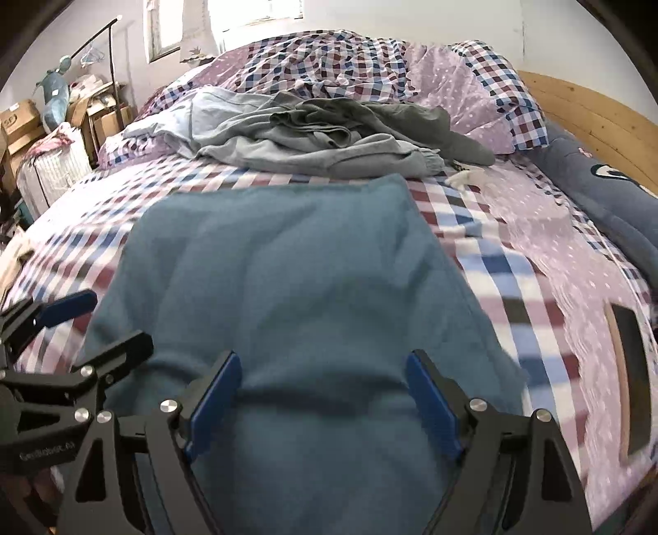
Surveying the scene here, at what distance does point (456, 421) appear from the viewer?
62 millimetres

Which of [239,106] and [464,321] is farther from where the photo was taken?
[239,106]

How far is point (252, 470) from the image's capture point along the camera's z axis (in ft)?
0.275

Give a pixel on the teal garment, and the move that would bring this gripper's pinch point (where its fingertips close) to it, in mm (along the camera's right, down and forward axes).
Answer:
[288, 288], offset (-21, -35, 10)

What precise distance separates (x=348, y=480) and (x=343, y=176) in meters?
0.303

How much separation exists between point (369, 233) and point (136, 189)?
17.62 inches

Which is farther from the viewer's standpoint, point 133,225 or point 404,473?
point 133,225

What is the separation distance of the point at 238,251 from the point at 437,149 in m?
0.345

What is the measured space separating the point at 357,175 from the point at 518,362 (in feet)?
0.871

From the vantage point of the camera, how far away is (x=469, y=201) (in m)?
0.274

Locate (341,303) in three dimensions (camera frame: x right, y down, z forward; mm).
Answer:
(9, 10, 134)

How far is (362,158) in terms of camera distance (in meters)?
0.281

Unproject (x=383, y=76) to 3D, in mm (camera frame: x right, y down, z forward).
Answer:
(181, -646, 570)

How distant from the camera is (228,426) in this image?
0.315 ft

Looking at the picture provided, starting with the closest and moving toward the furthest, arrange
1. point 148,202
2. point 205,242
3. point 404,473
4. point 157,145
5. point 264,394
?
point 404,473, point 264,394, point 205,242, point 148,202, point 157,145

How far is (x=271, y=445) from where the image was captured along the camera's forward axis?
0.300ft

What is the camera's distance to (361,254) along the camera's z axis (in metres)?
0.158

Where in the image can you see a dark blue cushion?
(604,197)

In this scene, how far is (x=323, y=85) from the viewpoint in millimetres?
513

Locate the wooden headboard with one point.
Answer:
(596, 110)
